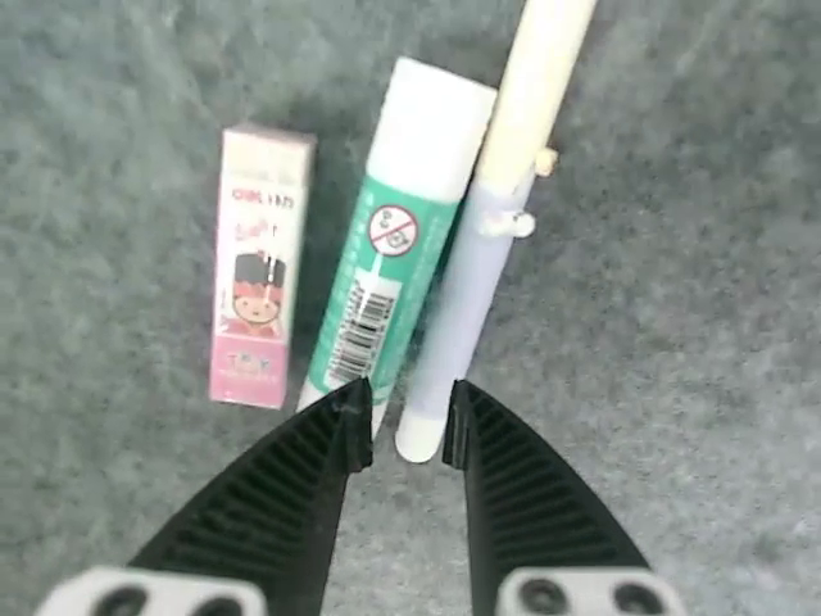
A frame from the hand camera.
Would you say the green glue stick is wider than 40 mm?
no
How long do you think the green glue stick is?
About 70 mm, I think.
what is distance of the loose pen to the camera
Roughly 123 mm.
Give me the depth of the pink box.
The camera is 120 mm from the pink box.
